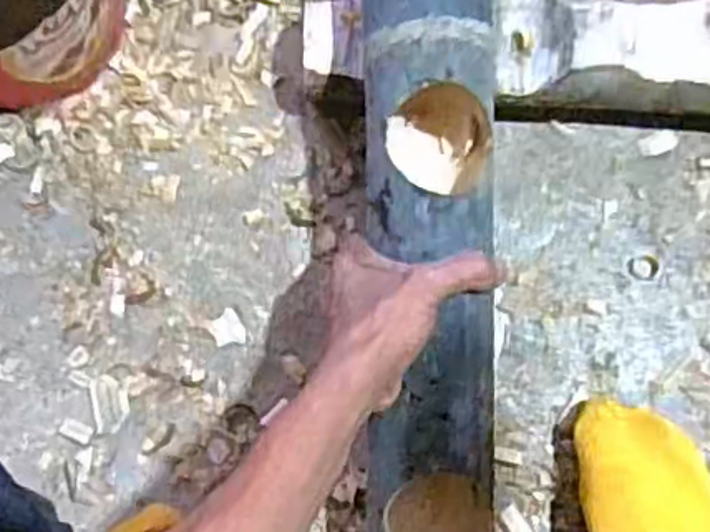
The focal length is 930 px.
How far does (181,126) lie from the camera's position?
0.646m

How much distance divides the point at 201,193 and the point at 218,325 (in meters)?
0.093

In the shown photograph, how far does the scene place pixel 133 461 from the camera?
612mm

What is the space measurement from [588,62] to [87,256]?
0.348 meters

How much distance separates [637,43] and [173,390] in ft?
1.196

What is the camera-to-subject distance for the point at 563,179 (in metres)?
0.645

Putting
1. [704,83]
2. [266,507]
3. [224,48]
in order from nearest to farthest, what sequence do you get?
[266,507], [704,83], [224,48]

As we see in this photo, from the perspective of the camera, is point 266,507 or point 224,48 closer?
point 266,507

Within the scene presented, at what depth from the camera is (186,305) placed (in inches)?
24.78

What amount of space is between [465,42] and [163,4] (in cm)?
24.2

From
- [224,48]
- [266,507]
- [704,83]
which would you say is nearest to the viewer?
[266,507]

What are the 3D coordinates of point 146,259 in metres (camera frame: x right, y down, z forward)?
(-0.144, -0.004, 0.632)

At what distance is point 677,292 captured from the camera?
2.063 ft

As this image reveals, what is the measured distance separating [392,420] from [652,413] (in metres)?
0.192

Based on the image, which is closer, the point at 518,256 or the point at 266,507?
the point at 266,507

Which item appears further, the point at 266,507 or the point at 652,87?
the point at 652,87

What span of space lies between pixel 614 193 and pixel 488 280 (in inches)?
6.94

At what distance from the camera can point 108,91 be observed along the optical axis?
25.41 inches

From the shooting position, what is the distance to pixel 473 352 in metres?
0.518

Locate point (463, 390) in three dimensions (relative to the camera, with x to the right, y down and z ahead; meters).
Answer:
(0.058, 0.068, 0.514)

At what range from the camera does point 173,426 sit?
2.018 feet

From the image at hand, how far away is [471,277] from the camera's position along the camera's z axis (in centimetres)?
50.4

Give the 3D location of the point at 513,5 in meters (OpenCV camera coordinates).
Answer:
(0.098, -0.165, 0.615)
